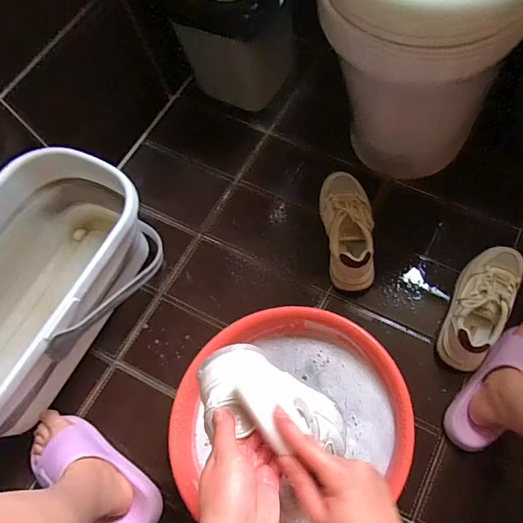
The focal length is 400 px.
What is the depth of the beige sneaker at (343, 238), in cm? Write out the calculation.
Opposite edges: (339, 171), (358, 291)
Actual size across the line of sight ≈ 24.0 cm
Size in the image = sqrt((358 - 339)^2 + (291 - 171)^2) = 121 px
Depth = focal length * actual size / size in the image = 400 * 24.0 / 121 = 79.3 cm
